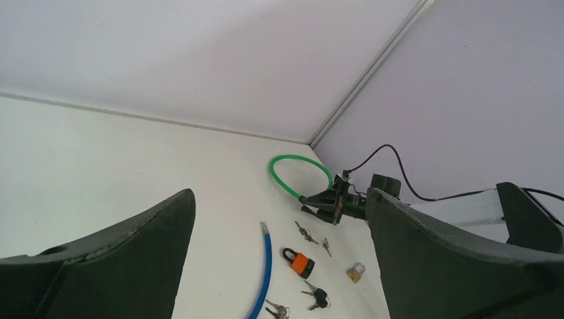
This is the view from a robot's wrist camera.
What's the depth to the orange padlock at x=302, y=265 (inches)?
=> 23
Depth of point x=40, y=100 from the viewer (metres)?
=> 0.56
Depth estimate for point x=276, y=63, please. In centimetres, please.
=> 78
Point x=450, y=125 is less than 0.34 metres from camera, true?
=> No
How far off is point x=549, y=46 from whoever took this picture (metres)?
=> 0.68
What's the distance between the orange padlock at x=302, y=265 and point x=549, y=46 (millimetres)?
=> 778
